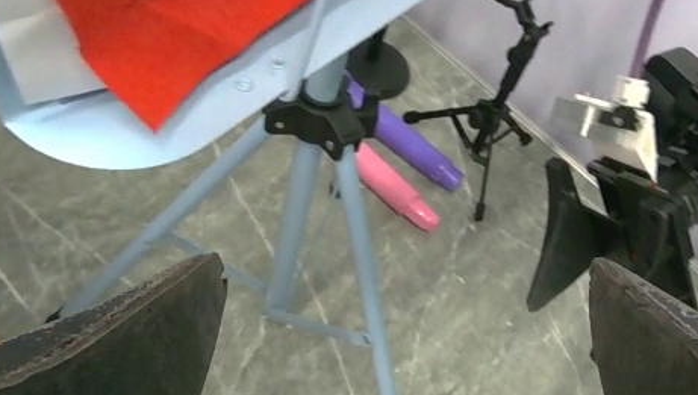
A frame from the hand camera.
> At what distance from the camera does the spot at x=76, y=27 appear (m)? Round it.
Depth: 0.15 m.
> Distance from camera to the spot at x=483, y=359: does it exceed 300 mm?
Yes.
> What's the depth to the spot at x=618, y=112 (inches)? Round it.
The depth is 16 in.
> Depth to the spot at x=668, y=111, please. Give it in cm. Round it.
The camera is 46 cm from the spot at x=668, y=111.
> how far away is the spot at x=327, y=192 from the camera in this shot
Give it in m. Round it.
0.73 m, roughly.
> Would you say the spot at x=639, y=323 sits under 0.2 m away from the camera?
Yes.
